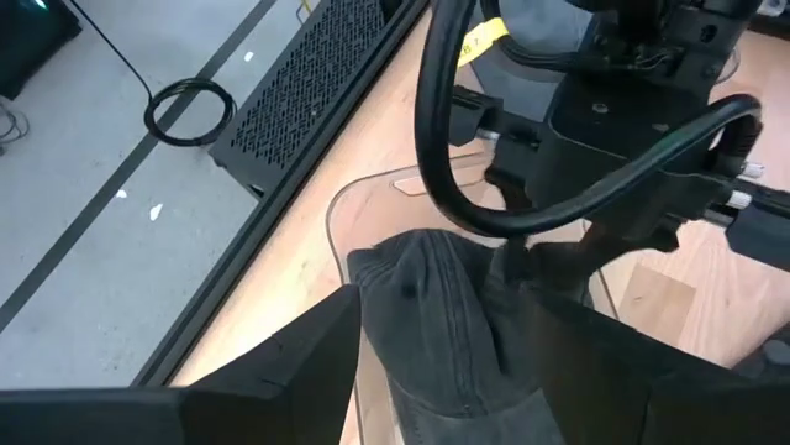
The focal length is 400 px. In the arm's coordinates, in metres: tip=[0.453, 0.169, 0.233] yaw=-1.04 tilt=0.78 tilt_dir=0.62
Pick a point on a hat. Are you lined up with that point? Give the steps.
Hat: pixel (431, 323)
Spot straight below the gripper: (437, 358)
Error right in the picture ≈ -0.003 m
Error up in the picture ≈ 0.022 m
Picture right, in the arm's axes = (cos(yaw), sin(yaw)) = (cos(-1.04), sin(-1.04)) = (0.506, -0.862)
Picture up, in the arm's axes = (-sin(yaw), cos(yaw)) = (0.862, 0.506)
Move = error right · picture right + error up · picture up = -0.003 · (0.506, -0.862) + 0.022 · (0.862, 0.506) = (0.017, 0.014) m
Target = tip + move = (0.453, 0.169) + (0.017, 0.014) = (0.470, 0.183) m
Distance to move = √(0.017² + 0.014²) = 0.022 m
Lined up (within 0.02 m)? 0.022 ≥ 0.02, so no
